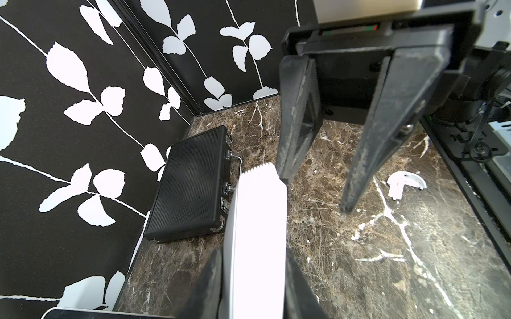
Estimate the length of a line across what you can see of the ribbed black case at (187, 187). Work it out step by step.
Real size: about 29.6 cm
Opposite edges: (184, 238), (191, 136)
Size in the image = sqrt((191 - 184)^2 + (238 - 136)^2) = 102 px
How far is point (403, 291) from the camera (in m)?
0.262
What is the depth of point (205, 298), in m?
0.064
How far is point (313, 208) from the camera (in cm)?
37.8
